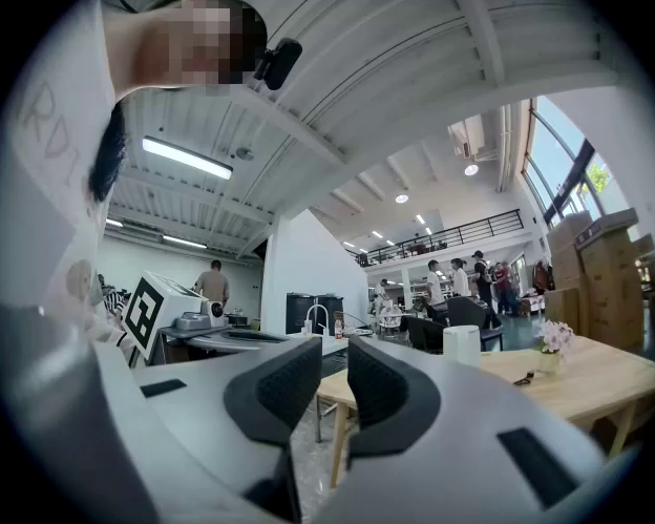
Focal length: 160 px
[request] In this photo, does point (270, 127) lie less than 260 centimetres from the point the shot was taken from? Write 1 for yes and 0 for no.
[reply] 1
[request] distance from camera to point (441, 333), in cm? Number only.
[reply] 114.3
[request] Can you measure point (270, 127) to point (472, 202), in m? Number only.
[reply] 7.146
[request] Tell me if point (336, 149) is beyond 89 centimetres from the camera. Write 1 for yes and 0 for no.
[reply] 1
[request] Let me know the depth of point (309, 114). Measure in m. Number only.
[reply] 1.322
